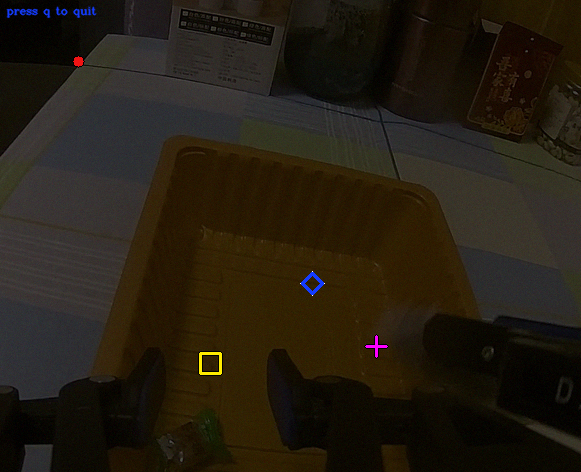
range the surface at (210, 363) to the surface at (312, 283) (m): 0.107
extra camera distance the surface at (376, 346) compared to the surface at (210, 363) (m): 0.044
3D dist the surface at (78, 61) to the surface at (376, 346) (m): 0.687
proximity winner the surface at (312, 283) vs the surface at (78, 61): surface at (312, 283)
